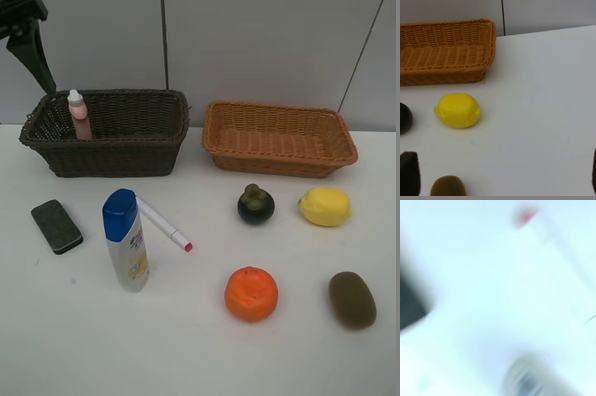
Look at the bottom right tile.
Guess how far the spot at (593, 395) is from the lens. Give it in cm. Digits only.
42.2
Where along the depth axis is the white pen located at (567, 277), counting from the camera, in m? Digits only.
0.374
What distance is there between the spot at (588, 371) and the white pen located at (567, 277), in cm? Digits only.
10.1
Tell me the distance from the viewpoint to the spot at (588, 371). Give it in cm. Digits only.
41.1
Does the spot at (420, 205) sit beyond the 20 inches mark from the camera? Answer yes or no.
No
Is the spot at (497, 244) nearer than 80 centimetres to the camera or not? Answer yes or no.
Yes
